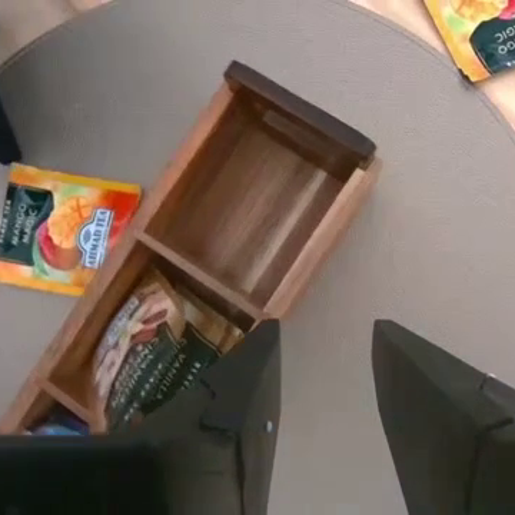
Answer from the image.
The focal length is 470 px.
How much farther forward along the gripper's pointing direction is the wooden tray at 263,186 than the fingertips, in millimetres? 143 millimetres
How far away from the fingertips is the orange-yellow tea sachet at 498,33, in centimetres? 21.5 centimetres
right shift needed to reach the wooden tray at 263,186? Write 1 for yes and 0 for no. 0
